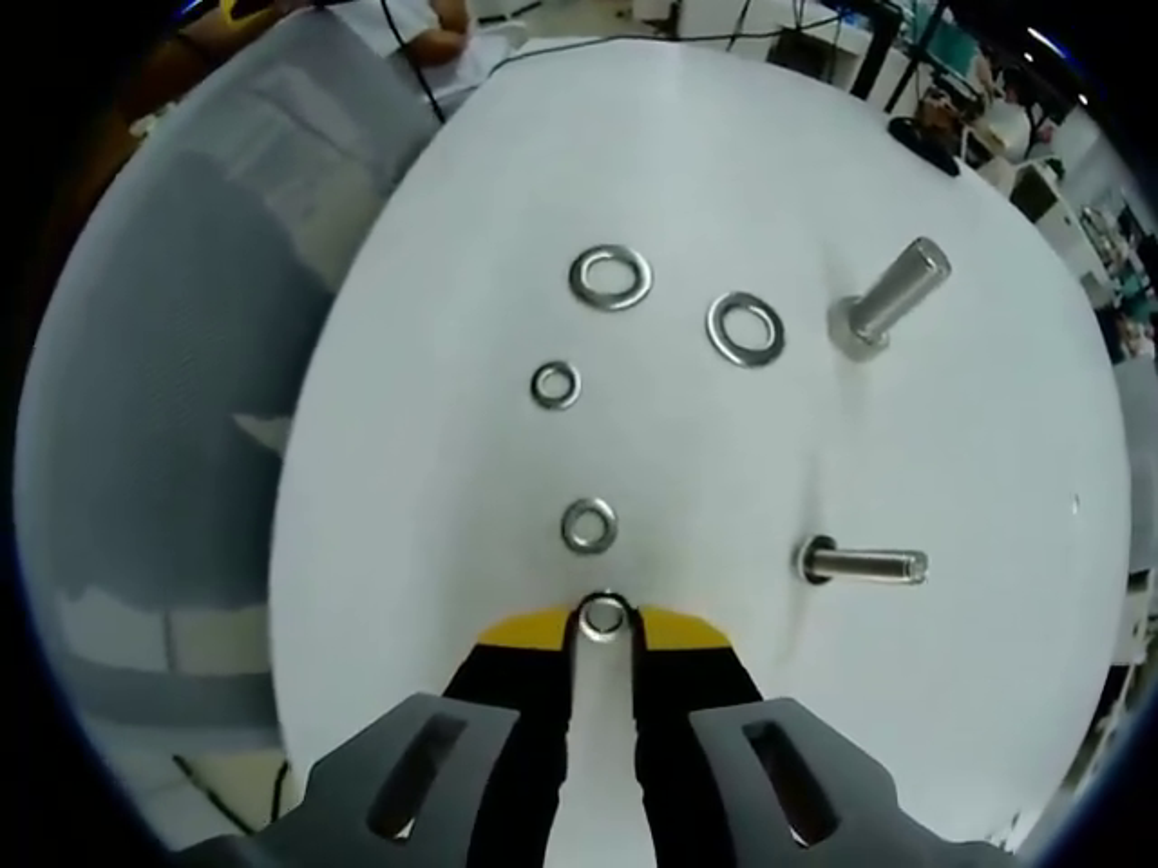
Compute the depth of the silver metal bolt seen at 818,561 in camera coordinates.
11.3 cm.

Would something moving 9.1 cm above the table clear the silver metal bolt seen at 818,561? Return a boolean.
True

